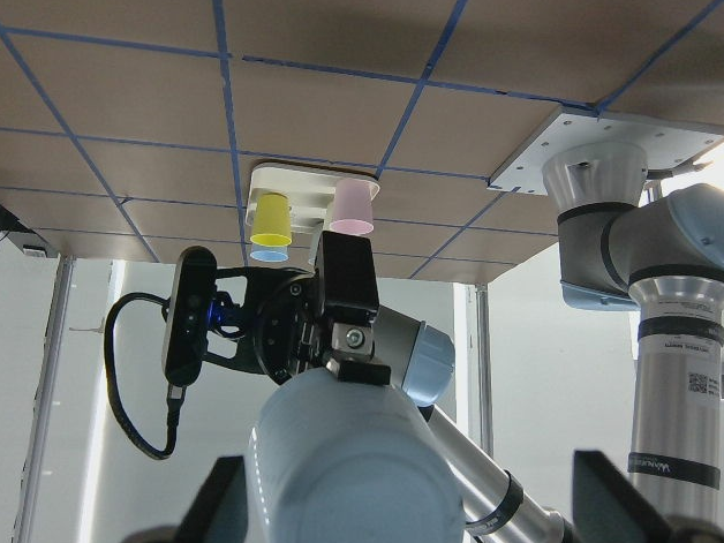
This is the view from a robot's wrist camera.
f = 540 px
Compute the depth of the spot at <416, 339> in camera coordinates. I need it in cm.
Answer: 49.9
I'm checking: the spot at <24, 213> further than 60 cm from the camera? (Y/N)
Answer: Y
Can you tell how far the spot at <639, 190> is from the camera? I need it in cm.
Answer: 77.2
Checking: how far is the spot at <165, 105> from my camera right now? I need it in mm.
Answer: 708
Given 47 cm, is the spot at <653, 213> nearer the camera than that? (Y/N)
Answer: N
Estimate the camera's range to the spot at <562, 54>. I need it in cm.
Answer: 59.9
